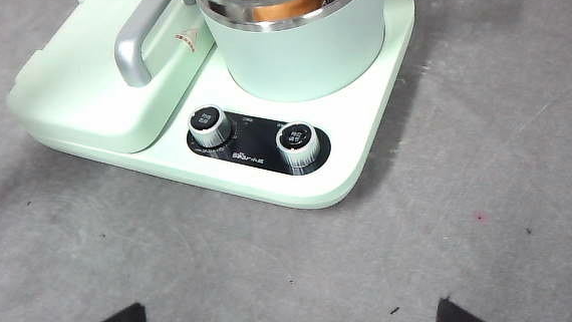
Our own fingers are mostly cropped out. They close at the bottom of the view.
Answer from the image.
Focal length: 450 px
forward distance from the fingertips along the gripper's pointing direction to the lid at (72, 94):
0.33 m
